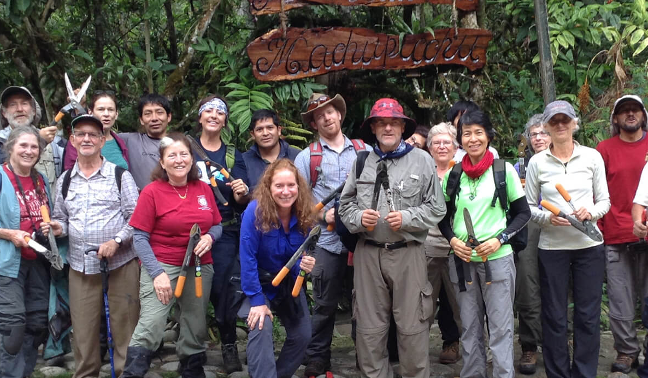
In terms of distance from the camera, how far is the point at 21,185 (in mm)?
4965

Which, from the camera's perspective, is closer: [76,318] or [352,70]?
[76,318]

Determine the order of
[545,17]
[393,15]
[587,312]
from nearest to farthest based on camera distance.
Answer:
[587,312]
[545,17]
[393,15]

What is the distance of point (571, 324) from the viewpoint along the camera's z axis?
6.42 meters

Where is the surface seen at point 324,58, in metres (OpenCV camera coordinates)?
(0.00, -1.24, 6.91)

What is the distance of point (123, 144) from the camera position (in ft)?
18.0

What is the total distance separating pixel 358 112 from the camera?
8087mm

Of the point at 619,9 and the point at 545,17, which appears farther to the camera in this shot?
the point at 619,9

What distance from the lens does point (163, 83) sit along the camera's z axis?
8367 mm

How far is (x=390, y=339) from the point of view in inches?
226

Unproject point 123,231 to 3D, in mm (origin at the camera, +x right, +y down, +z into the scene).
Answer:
(-1331, 280, 4890)

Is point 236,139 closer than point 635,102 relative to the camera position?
No

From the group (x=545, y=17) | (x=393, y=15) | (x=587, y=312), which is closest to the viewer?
(x=587, y=312)

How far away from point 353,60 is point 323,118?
5.40 ft

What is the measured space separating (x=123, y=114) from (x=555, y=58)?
15.7 ft

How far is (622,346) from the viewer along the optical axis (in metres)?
5.54

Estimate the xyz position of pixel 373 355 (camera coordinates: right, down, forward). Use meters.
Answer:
(0.33, 1.10, 4.81)

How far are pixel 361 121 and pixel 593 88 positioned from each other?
268 centimetres

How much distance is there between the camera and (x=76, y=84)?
7471mm

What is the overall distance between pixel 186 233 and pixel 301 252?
76 cm

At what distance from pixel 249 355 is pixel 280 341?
5.66 feet

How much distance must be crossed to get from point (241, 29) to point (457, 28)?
254 cm

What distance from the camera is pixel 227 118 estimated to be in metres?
6.04
